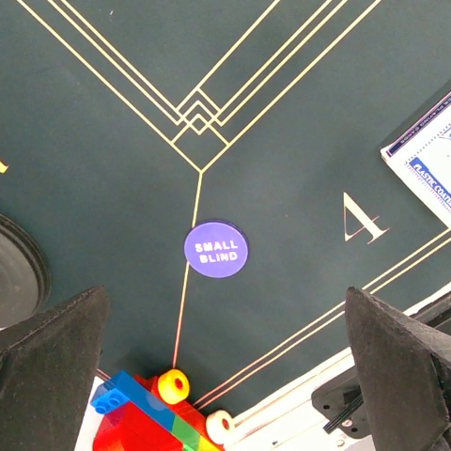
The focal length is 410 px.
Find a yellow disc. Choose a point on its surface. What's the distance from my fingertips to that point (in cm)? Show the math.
Where the fingertips would meet: pixel (225, 295), depth ≈ 14.8 cm
Yellow disc: pixel (173, 382), depth ≈ 34.9 cm
Ahead = object depth - fingertip depth = 34.9 - 14.8 = 20.1 cm
Right of the fingertips ≈ -5.7 cm
Down from the fingertips ≈ 10.9 cm
Straight-line distance = sqrt(ahead^2 + right^2 + down^2) = sqrt(20.1^2 + (-5.7)^2 + 10.9^2) = 23.6 cm
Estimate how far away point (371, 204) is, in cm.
28.1
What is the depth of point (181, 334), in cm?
34.6
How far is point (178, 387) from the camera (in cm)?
35.9
